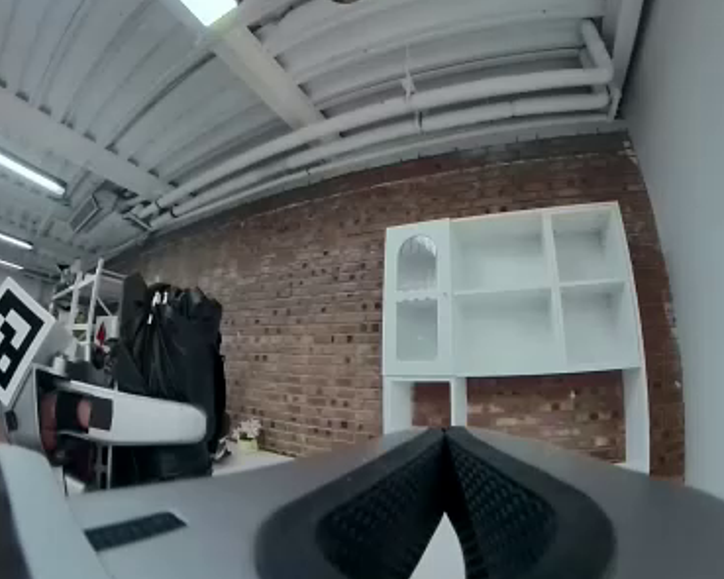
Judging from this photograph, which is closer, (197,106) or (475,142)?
(475,142)

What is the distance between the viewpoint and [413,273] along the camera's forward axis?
1.21 metres

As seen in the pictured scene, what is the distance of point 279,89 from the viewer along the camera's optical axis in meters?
1.60

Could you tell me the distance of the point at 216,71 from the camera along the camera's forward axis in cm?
162.7

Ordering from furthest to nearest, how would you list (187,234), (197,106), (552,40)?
(187,234)
(197,106)
(552,40)

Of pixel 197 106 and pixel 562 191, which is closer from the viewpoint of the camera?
pixel 562 191

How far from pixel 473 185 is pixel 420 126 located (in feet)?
1.41

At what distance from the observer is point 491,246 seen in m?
1.29

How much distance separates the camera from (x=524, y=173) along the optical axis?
4.454 ft

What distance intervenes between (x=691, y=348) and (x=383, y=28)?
6.982 feet

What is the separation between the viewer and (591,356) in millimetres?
957

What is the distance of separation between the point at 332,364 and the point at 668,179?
6.398ft

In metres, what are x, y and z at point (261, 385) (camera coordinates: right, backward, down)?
(-0.664, -1.929, 0.613)

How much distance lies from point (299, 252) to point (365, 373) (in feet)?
3.06

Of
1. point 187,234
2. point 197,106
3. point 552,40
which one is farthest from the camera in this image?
point 187,234

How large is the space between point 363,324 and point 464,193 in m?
0.91

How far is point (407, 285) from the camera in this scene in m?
1.21

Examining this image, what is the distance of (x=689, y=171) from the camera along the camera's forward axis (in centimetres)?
63.6

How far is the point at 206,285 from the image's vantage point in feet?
8.19

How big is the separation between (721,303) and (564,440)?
2.818ft

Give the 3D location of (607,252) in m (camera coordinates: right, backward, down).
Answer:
(0.999, -0.942, -0.160)

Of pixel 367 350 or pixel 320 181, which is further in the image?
pixel 320 181

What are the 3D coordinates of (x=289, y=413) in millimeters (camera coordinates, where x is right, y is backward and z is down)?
(-459, -1771, 736)
